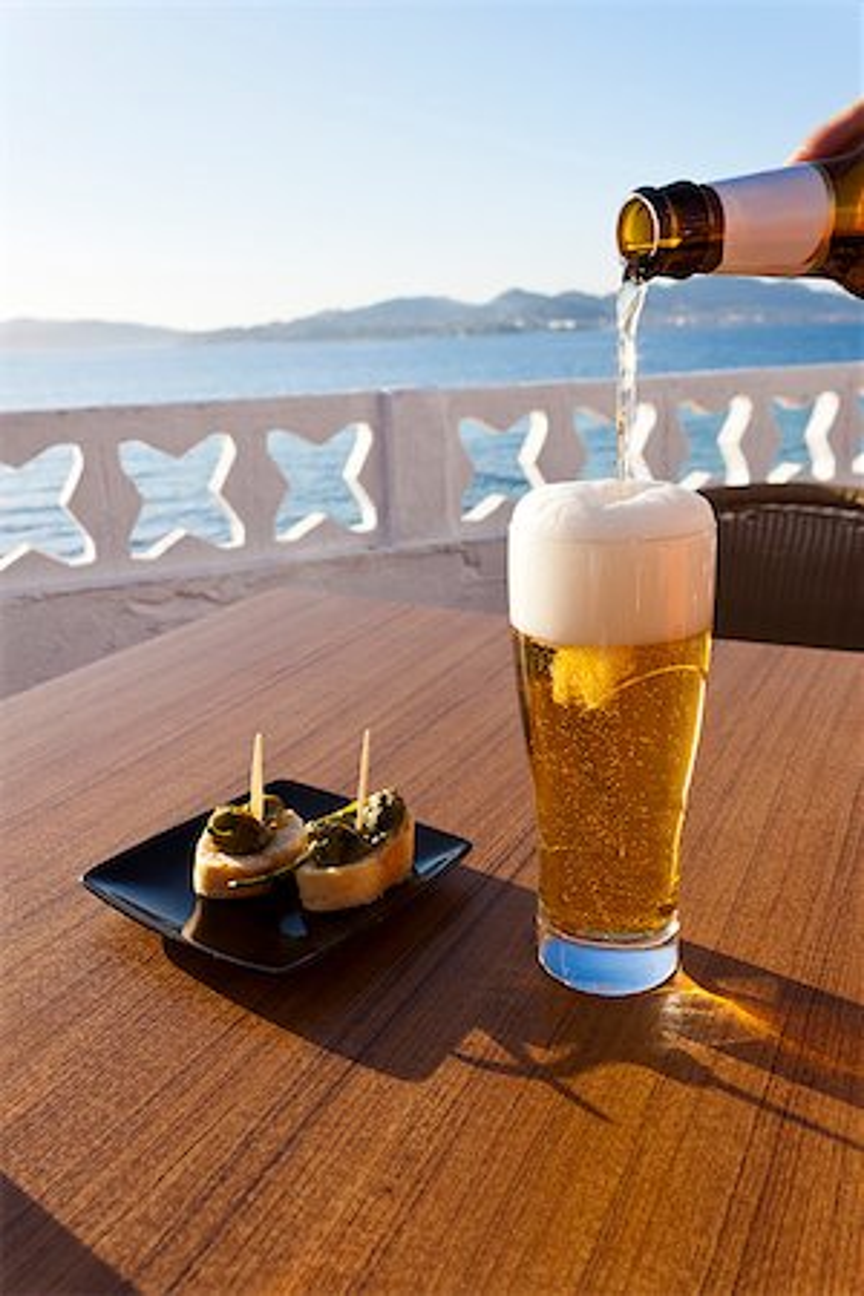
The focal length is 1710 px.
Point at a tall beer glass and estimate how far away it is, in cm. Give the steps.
Position in the image: (612, 712)
Edge pixels: (612, 482), (612, 989)
Apparent span = 989 - 482 = 507 px
Physical span ~ 14.8 cm
Depth = focal length * physical span / apparent span = 1710 * 14.8 / 507 = 49.9 cm
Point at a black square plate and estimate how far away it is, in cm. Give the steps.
Position in the image: (260, 917)
Edge pixels: (87, 888), (470, 848)
Apparent span = sqrt((470 - 87)**2 + (888 - 848)**2) = 385 px
Physical span ~ 12.2 cm
Depth = focal length * physical span / apparent span = 1710 * 12.2 / 385 = 54.2 cm
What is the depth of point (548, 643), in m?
0.501
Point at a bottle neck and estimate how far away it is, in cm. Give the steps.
Position in the image: (730, 226)
Edge pixels: (620, 240), (833, 211)
Apparent span = sqrt((833 - 620)**2 + (240 - 211)**2) = 215 px
Physical span ~ 7.4 cm
Depth = focal length * physical span / apparent span = 1710 * 7.4 / 215 = 58.9 cm
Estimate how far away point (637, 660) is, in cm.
49.4
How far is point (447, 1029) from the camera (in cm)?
48.9
